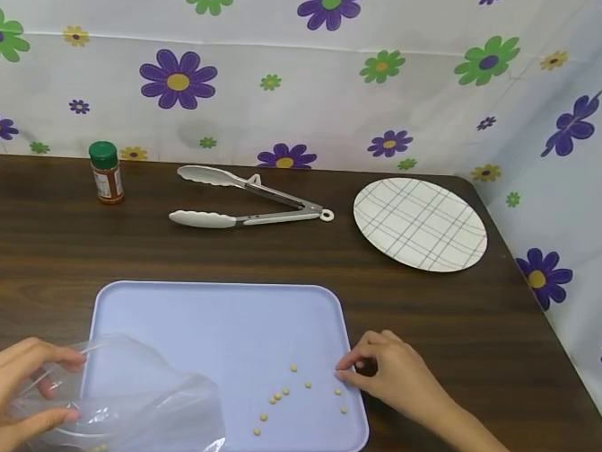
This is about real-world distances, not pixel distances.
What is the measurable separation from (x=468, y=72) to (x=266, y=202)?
316 mm

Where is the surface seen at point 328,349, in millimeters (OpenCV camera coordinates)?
(32, 164, 506)

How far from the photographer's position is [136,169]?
641 millimetres

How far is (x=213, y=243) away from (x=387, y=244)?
10.04 inches

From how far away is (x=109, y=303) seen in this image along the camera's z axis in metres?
0.456

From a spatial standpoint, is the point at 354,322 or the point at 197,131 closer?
the point at 354,322

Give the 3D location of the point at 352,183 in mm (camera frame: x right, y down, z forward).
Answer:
(80, -75, 718)

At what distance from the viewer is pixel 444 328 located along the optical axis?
1.873 ft

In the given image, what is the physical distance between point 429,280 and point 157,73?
0.474m

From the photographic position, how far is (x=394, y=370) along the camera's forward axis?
43.4 cm

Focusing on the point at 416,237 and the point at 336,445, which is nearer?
the point at 336,445

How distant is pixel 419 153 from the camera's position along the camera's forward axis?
741 millimetres

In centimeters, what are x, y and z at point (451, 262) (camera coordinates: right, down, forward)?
(21.0, 6.0, 65.4)

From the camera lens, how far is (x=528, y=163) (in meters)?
0.710

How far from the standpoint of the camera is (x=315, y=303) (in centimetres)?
53.2

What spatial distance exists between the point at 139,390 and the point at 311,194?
16.00 inches

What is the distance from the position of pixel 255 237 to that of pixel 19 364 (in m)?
0.394

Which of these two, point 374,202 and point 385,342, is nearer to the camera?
point 385,342

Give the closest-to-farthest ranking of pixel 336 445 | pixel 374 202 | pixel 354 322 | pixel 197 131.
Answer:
pixel 336 445 < pixel 354 322 < pixel 197 131 < pixel 374 202

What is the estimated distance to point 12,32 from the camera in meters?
0.434

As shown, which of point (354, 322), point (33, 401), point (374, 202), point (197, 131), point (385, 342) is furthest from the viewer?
point (374, 202)

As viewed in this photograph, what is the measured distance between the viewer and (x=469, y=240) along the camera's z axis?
2.268 feet

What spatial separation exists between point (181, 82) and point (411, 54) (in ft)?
0.944
